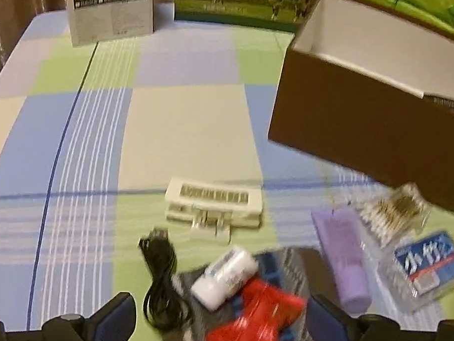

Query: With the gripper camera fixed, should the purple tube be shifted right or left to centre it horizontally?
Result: Left.
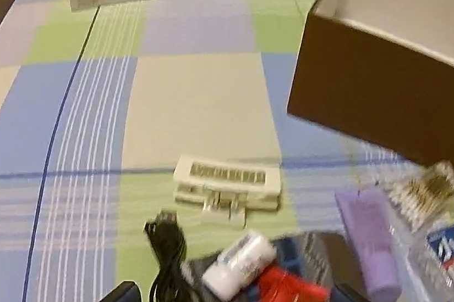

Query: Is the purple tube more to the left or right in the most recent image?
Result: Right.
